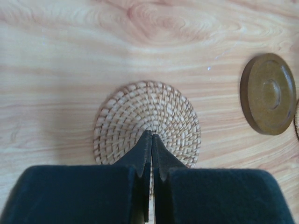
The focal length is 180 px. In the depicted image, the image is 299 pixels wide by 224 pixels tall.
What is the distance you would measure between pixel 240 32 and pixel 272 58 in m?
0.059

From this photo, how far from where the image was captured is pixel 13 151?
0.122 meters

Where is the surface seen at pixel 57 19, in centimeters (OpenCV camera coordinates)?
(-7.1, -7.1, 13.5)

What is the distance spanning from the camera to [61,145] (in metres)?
0.135

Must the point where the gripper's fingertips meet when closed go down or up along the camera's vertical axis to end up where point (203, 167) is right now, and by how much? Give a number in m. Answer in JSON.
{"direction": "down", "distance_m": 0.039}

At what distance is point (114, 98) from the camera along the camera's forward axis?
15.0cm

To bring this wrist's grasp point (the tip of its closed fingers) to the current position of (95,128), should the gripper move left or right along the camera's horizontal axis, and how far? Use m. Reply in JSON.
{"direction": "left", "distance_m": 0.045}

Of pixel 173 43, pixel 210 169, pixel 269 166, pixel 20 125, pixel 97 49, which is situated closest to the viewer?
pixel 210 169

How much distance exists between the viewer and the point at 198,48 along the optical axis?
19.7 cm

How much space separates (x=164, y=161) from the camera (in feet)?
0.284

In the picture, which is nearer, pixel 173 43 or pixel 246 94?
pixel 173 43

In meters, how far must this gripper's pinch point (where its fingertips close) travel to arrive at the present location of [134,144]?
0.019

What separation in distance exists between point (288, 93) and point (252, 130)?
88 millimetres

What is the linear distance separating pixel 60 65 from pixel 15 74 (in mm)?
29

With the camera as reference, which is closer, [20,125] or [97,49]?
[20,125]

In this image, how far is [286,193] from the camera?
0.268 metres

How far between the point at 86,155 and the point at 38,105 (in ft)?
0.168

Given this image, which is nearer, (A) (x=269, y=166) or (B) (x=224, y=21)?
(B) (x=224, y=21)

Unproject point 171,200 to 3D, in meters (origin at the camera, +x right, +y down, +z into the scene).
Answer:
(0.004, 0.016, 0.033)

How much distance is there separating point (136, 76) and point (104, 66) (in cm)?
2.9

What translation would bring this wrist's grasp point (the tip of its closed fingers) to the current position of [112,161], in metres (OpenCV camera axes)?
(-0.032, 0.021, 0.001)

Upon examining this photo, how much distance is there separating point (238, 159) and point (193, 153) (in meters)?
0.074

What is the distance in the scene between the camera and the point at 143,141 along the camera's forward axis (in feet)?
0.390

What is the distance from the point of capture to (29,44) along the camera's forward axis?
12.7 cm

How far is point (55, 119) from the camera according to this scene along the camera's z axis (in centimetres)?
13.3

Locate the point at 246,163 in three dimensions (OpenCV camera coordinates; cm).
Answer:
(11.9, 6.3, 22.8)

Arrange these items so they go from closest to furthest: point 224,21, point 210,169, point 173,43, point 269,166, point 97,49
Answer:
point 210,169
point 97,49
point 173,43
point 224,21
point 269,166
